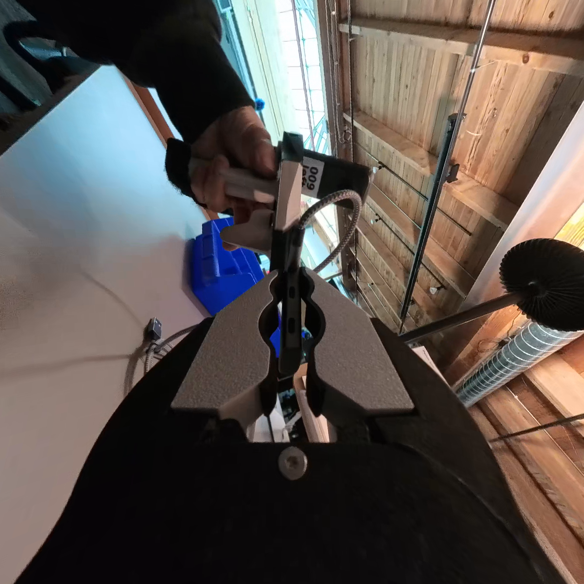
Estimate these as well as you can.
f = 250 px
Question: The silver duct at (512, 357) is how far from the camera (cm)?
Answer: About 237 cm.

Question: distance the silver duct at (512, 357) and the grey adapter hub at (290, 319)
Answer in cm.
Answer: Close to 317 cm.

Question: How much extra distance from the camera does point (248, 236) have compared with the grey adapter hub at (290, 319) (cm)?
Answer: Point (248, 236) sits 9 cm further back.

Question: I'm checking: point (82, 404) further than 8 cm from the camera? True or false?
Answer: True.

